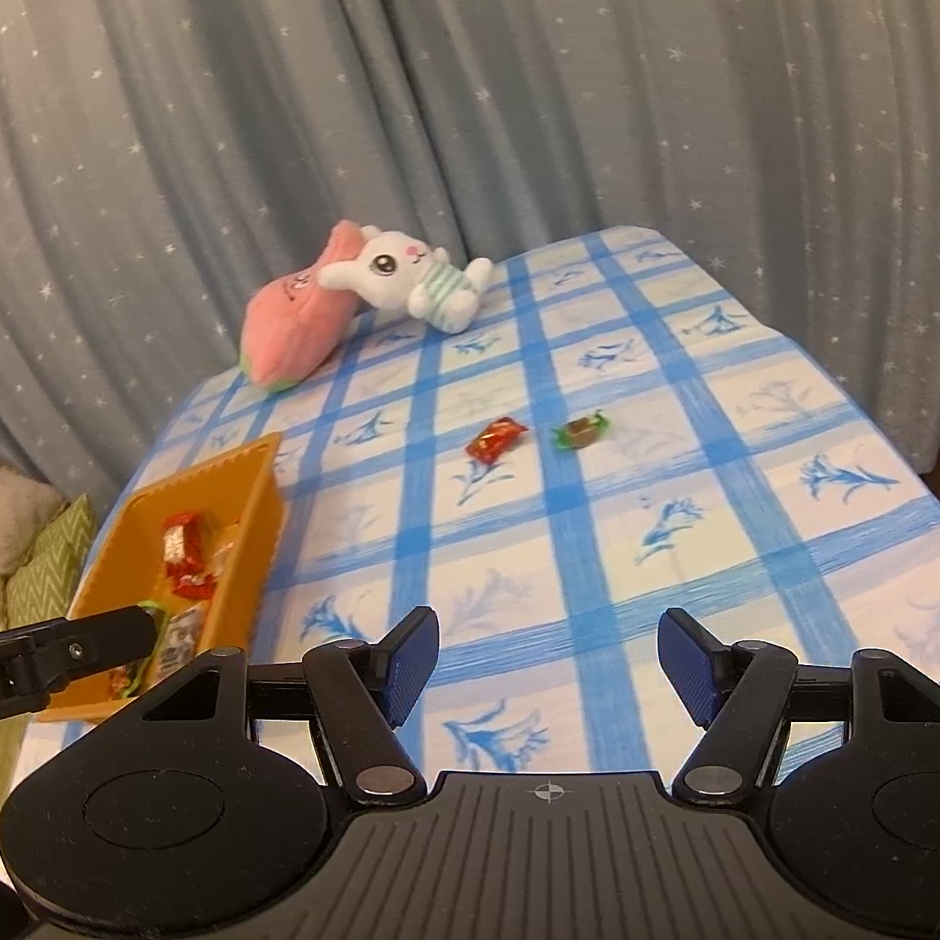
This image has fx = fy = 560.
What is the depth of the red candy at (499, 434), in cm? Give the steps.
Actual size ≈ 4.4 cm
Opposite edges: (476, 458), (514, 421)
Apparent size = √((514 - 476)² + (458 - 421)²) = 53 px
Depth = focal length · actual size / apparent size = 560 · 4.4 / 53 = 46.5 cm
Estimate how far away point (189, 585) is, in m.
0.405
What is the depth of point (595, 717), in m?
0.266
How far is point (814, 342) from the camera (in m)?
1.107
